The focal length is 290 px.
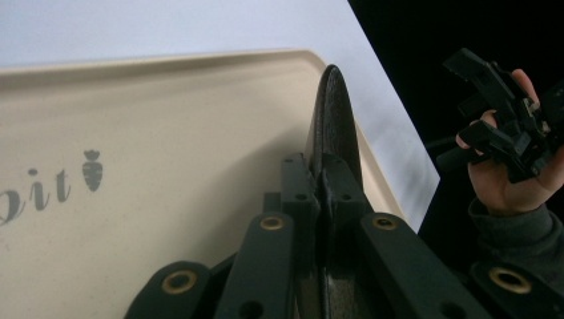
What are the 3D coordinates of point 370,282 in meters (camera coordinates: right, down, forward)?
(0.022, 0.030, 0.069)

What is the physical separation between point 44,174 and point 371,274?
13.4cm

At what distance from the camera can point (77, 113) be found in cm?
13.7

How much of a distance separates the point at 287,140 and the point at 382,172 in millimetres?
139

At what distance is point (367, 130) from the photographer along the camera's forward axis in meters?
0.37

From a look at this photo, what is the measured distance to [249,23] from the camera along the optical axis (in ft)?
0.87

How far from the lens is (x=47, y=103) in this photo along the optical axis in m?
0.13

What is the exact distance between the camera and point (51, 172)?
0.12 metres

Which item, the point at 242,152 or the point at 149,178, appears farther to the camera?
the point at 242,152

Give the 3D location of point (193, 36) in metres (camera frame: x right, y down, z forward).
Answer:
(-0.064, -0.090, 0.210)

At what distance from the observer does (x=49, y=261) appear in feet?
0.37

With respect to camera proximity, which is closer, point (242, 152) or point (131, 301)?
point (131, 301)

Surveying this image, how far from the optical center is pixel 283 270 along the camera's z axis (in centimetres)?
5.6

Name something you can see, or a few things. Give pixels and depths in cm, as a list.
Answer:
- tray [153,145]: 15.9 cm

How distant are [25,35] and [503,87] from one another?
392 mm

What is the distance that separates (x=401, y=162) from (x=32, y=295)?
406mm

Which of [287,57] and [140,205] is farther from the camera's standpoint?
[287,57]

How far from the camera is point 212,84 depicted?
0.20 m
